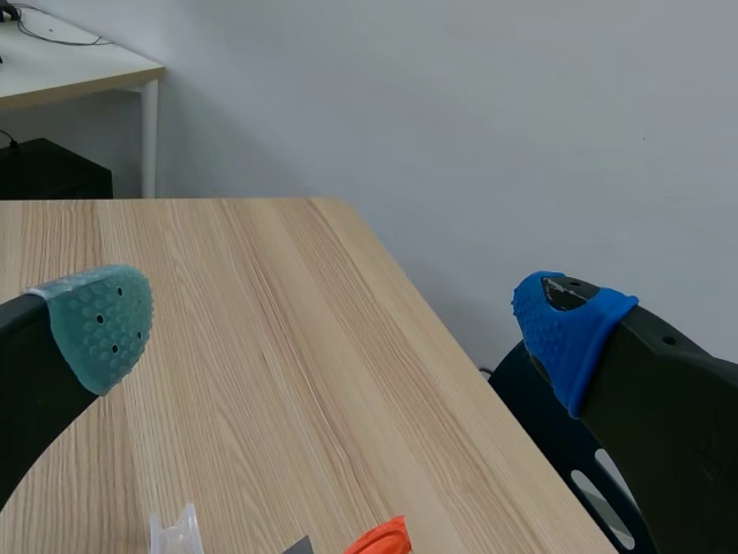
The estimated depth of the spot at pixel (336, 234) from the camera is 73 cm.
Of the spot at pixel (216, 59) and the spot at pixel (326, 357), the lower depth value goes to the spot at pixel (326, 357).
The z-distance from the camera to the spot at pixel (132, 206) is 64 cm.
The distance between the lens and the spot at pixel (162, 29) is 103 cm.
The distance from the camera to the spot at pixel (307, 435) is 44 cm.
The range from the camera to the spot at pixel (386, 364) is 54 cm.
